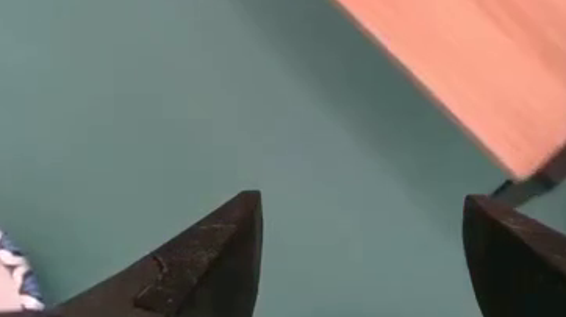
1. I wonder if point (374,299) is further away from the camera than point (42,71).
No.
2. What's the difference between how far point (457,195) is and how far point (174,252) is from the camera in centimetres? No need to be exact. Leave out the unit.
30
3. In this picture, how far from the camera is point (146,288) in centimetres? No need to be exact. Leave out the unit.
7
